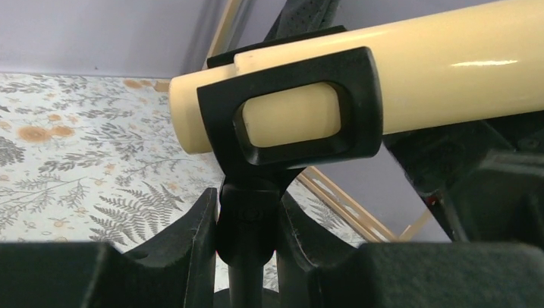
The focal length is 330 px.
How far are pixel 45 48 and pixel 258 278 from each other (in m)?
0.674

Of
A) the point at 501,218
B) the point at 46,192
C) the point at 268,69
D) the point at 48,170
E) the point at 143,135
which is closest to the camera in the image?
the point at 268,69

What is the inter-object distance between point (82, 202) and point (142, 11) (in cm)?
47.2

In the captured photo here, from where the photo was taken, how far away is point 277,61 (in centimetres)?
8.2

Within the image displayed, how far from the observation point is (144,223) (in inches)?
16.70

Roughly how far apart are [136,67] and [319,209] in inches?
21.31

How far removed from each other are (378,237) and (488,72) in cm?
60.1

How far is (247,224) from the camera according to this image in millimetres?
113

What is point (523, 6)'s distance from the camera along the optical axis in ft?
0.277

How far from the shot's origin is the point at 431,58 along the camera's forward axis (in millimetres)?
82

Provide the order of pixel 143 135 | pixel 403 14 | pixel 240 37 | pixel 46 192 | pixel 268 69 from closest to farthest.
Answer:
pixel 268 69 → pixel 46 192 → pixel 143 135 → pixel 403 14 → pixel 240 37

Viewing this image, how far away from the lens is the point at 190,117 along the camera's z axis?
0.086 meters

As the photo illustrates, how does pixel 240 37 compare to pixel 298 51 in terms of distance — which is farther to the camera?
pixel 240 37

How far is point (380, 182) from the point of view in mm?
750

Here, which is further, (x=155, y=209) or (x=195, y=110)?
(x=155, y=209)

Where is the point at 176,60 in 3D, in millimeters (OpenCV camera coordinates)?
(-255, -249, 850)

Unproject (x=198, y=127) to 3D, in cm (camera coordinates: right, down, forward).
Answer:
(-2.0, -0.7, 8.7)

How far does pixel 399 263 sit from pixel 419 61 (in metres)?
0.064

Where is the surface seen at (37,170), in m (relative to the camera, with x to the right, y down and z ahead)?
(-0.309, 0.022, 0.410)

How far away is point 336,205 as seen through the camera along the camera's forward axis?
67.3 cm

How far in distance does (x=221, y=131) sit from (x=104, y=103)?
0.610 m

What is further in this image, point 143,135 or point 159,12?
point 159,12

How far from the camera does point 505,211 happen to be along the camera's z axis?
4.56 inches
